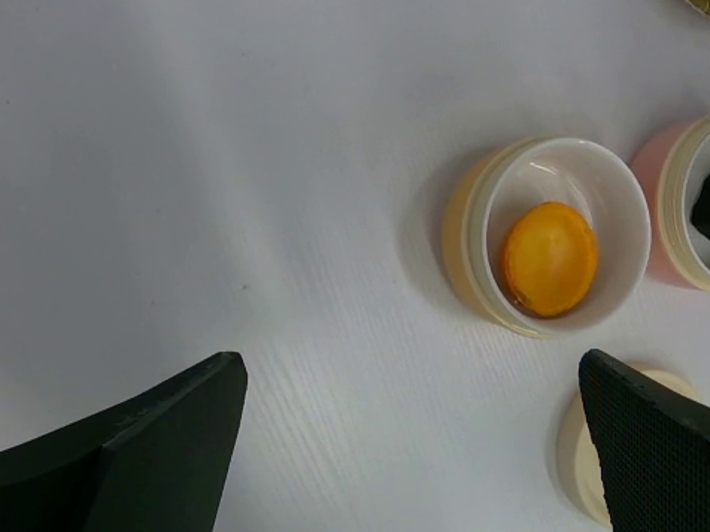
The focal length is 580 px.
> How far is the cream bowl at (458, 230) from me, looking through this camera?
Approx. 0.318 meters.
> What depth would a depth sensor at the camera report for the pink bowl at (658, 187)?
Approx. 0.343 meters.
> How far does the spot at (645, 304) lie from the point of view of this shot?
Approx. 0.390 meters.
